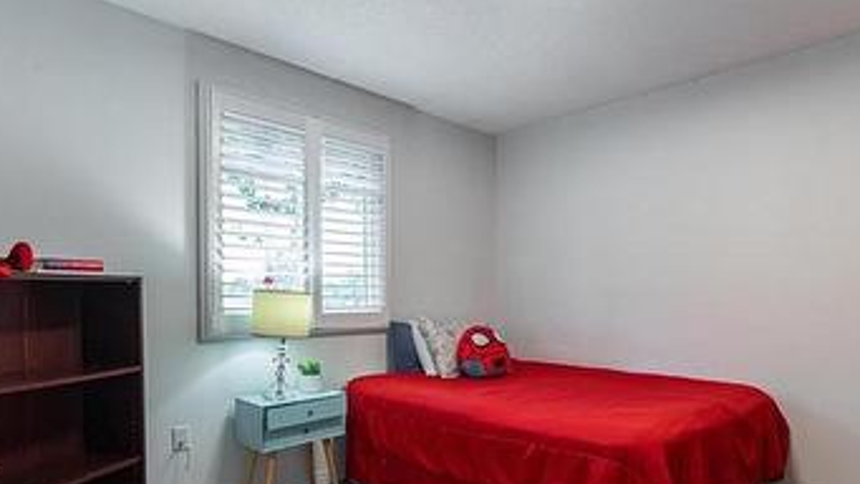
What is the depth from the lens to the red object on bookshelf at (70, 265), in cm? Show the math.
Edges: (35, 264), (104, 265)
Real size across the view ≈ 25.0 cm
Apparent size = √((104 - 35)² + (265 - 264)²) = 69 px
Focal length ≈ 500 px
Depth = focal length · real size / apparent size = 500 · 25.0 / 69 = 181.2 cm
